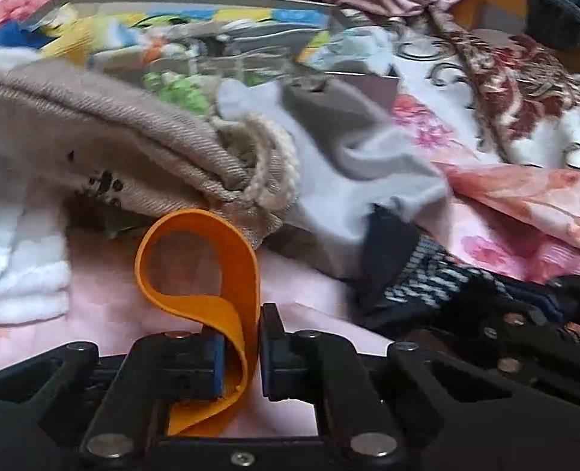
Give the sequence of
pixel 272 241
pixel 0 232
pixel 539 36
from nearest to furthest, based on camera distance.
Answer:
1. pixel 0 232
2. pixel 272 241
3. pixel 539 36

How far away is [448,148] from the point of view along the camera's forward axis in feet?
1.171

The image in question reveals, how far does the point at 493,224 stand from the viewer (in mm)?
289

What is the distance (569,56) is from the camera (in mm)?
401

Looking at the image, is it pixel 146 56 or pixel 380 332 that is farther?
pixel 146 56

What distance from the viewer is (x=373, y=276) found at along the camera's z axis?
19.4cm

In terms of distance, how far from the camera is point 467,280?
185mm

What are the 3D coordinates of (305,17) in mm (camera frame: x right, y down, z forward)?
(24, -272, 516)

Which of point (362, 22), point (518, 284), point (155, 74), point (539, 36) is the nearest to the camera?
point (518, 284)

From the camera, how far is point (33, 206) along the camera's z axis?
0.542 feet

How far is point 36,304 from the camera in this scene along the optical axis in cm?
16.0

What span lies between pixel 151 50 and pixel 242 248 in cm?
19.6

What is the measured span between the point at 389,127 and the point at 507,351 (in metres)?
0.132

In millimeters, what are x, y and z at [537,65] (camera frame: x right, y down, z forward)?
(249, -161, 371)

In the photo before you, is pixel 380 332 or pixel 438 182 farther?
pixel 438 182

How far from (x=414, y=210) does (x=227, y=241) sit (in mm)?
101

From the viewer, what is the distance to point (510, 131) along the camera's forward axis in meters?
0.354

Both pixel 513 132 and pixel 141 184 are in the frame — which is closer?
pixel 141 184

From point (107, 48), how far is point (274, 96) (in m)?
0.136

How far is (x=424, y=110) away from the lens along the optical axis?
387 mm

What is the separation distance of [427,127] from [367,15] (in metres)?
0.268

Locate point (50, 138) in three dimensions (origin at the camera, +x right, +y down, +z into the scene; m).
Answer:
(-0.082, -0.033, 0.136)

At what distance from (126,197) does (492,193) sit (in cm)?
23.2
